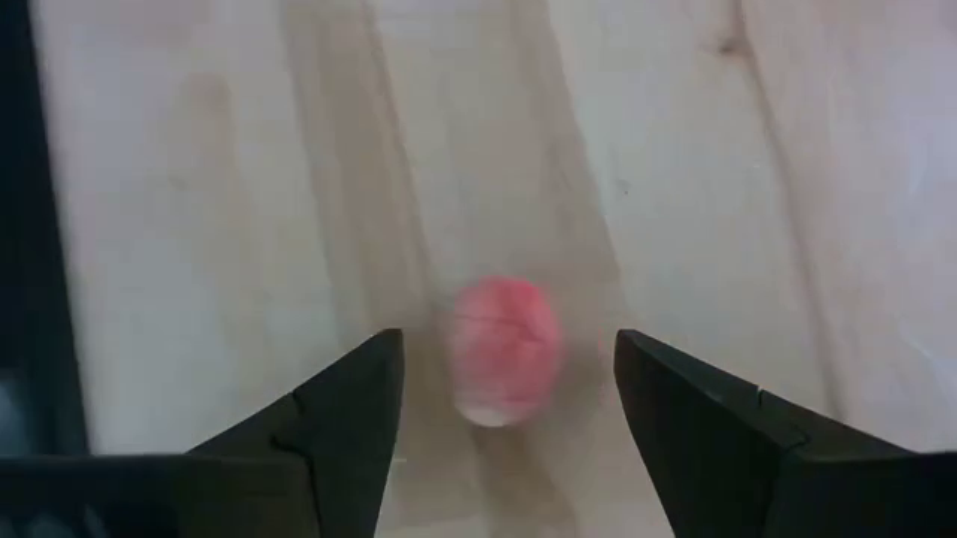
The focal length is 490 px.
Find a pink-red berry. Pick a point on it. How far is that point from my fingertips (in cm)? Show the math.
Where the fingertips would meet: pixel (522, 350), depth ≈ 10.9 cm
Pink-red berry: pixel (503, 366), depth ≈ 10.1 cm
Forward = object depth - fingertip depth = 10.1 - 10.9 = -0.8 cm
Right of the fingertips ≈ -0.5 cm
Down from the fingertips ≈ 0.2 cm
Total distance = √(forward² + right² + down²) = √((-0.8)² + (-0.5)² + 0.2²) = 1.0 cm
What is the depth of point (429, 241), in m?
0.121
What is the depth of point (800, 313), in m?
0.112
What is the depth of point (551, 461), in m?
0.115
